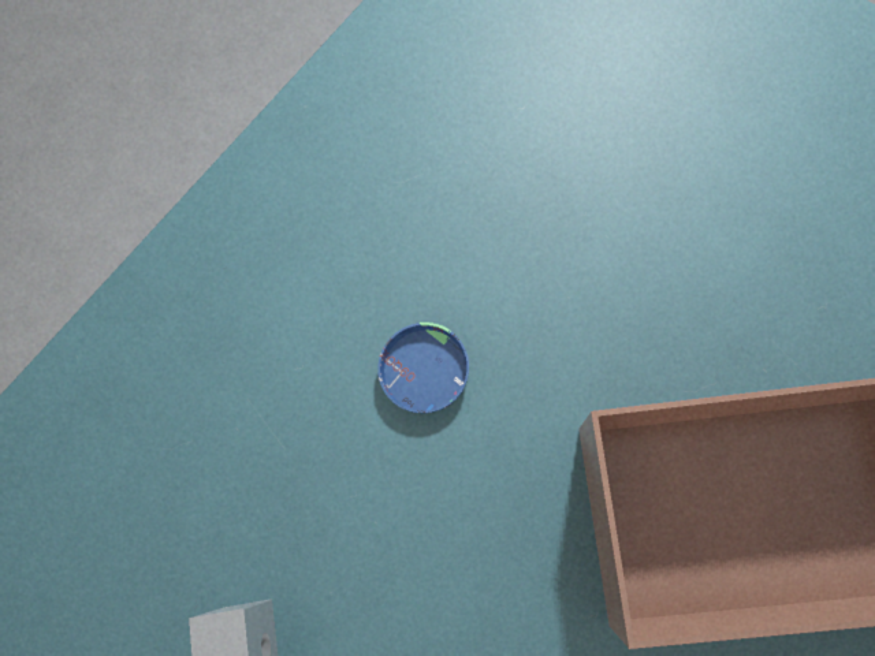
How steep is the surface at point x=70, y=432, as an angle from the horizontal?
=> 0 deg
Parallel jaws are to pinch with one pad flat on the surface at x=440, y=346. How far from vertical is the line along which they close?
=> 0 deg
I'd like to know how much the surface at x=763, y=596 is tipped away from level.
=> 0 deg
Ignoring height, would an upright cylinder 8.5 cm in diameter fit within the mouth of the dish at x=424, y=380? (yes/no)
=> no
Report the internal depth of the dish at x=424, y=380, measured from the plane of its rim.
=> 0.9 cm
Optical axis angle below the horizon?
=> 74 deg
